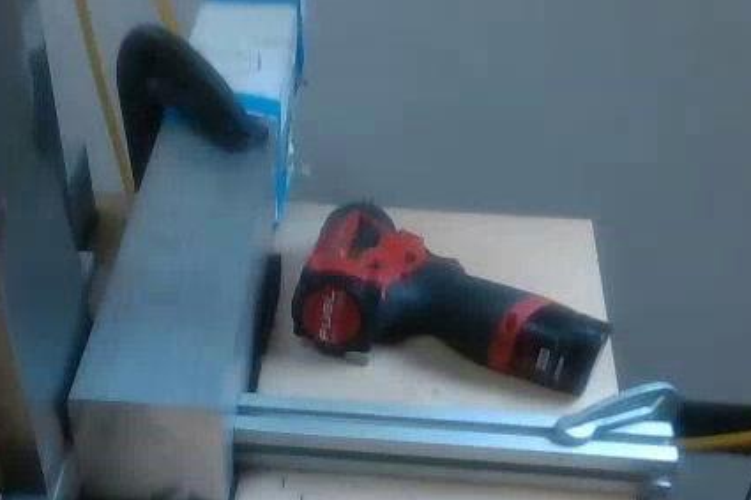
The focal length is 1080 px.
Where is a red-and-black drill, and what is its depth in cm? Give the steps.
Pixel: (373, 283)
Edge pixels: (310, 258), (576, 393)
Size in the image = √((576 − 310)² + (393 − 258)²) = 298 px
Physical size ≈ 18.1 cm
Depth = focal length × physical size ÷ size in the image = 1080 × 18.1 ÷ 298 = 65.6 cm
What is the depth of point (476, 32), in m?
1.26
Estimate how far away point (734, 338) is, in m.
1.52
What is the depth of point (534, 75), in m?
1.29
